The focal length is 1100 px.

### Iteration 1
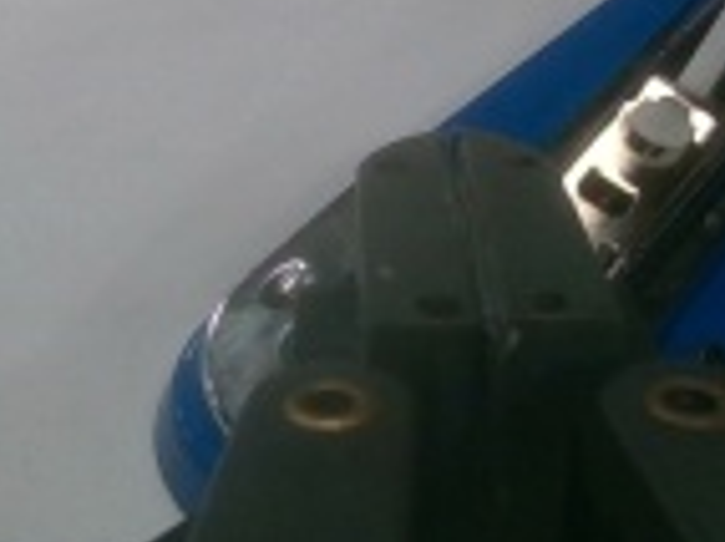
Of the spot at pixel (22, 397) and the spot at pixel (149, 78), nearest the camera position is the spot at pixel (22, 397).

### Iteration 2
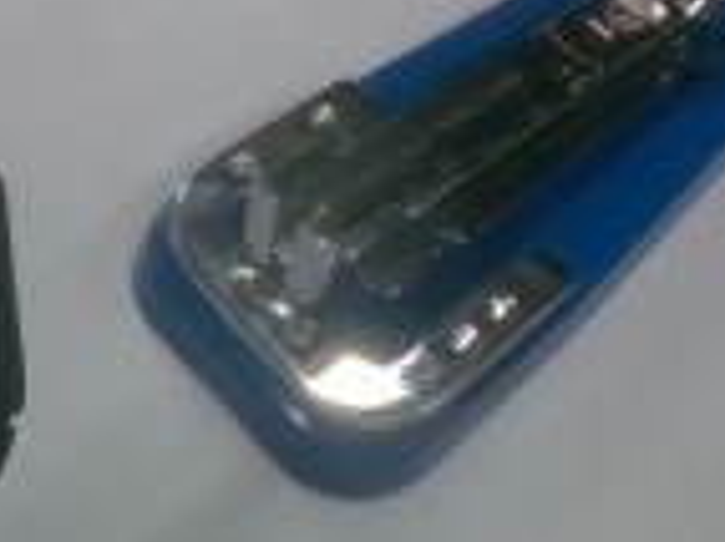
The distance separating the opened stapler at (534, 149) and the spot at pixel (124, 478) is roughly 8.1cm.

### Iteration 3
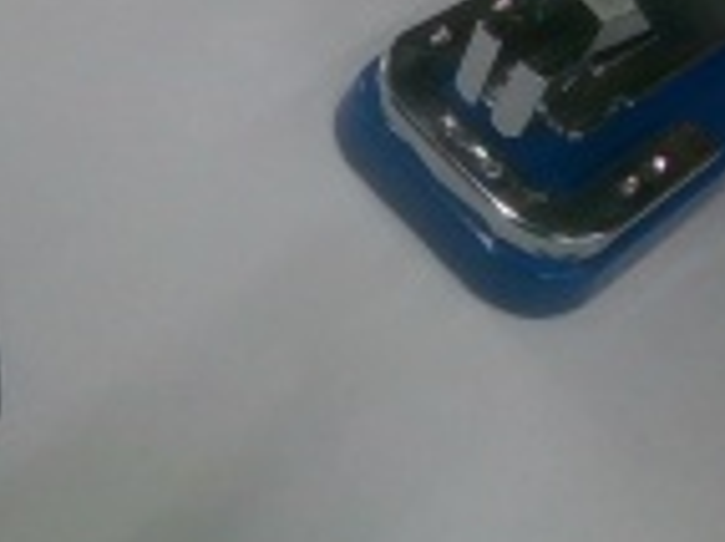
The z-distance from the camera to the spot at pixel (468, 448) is 17.8cm.

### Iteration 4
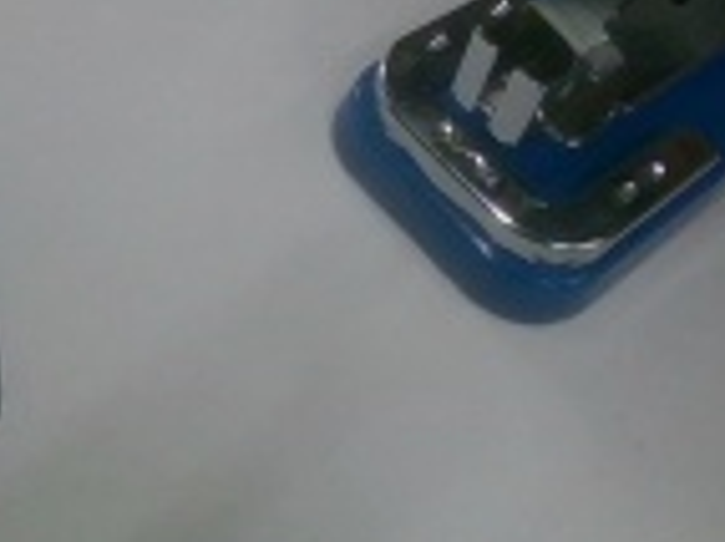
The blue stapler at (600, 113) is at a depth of 18.4cm.
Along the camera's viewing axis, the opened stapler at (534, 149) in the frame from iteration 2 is 17.8cm out.
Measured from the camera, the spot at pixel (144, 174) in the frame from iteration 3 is 19.2cm away.
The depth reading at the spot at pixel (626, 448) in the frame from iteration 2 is 18.0cm.
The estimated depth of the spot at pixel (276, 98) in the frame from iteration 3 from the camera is 20.7cm.
